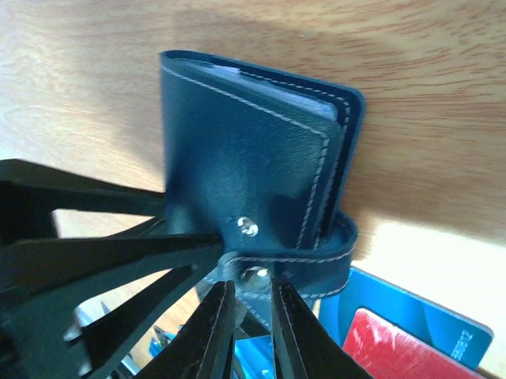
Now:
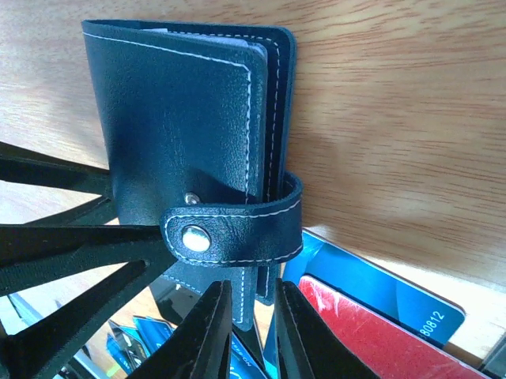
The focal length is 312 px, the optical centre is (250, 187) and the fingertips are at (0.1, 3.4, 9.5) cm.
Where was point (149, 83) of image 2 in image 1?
[221, 127]
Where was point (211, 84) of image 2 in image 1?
[285, 140]
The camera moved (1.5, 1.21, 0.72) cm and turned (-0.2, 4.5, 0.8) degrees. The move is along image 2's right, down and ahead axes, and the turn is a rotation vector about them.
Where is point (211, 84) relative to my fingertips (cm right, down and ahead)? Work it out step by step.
Match in image 1: (285, 140)
Lens distortion: small
With the camera's turn undone = (285, 140) rotated by (0.2, -4.5, -0.8) degrees = (260, 139)
Shift in y = 139 - 84 = 55 px
Pixels from centre = 139 - 187 = -48 px
Depth = (focal length * move down - pixels from centre * move ahead) / shift = (312 * 1.21 - (-48) * 0.72) / 55 = (377.52 - (-34.56)) / 55 = 412.08 / 55 = 7.5 cm
Right of the camera = (x - centre x) * depth / focal length = (211 - 250) * 7.5 / 312 = -0.9 cm
Down from the camera = (y - centre y) * depth / focal length = (84 - 187) * 7.5 / 312 = -2.5 cm
From the fingertips = (right, down, depth) - fingertips = (-0.9, -2.5, 7.5) - (0.1, 3.4, 9.5) = (-1.0, -5.9, -2.0) cm
Between the fingers? no
